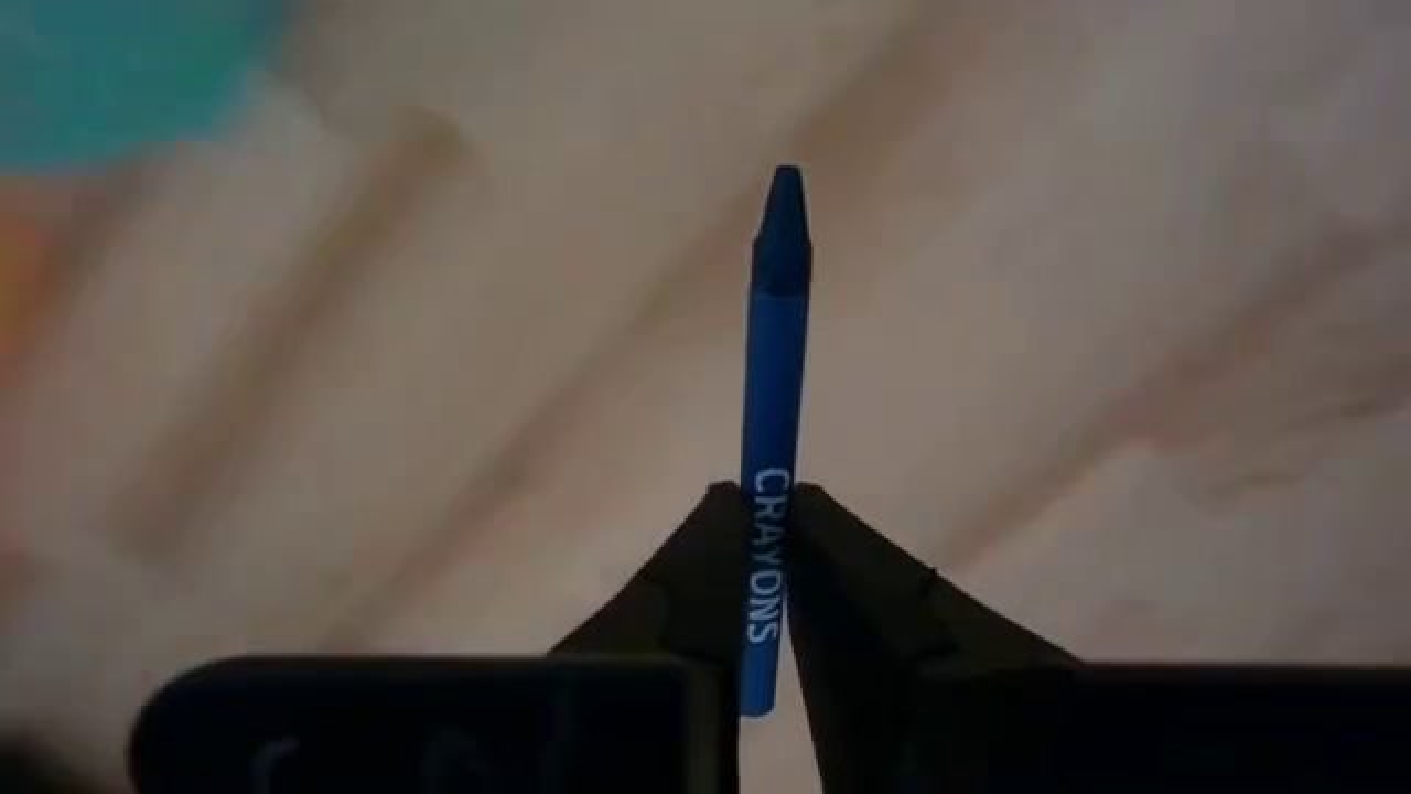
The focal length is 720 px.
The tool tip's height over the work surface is 11 centimetres.
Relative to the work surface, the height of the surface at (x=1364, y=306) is 0 centimetres.
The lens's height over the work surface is 21 centimetres.
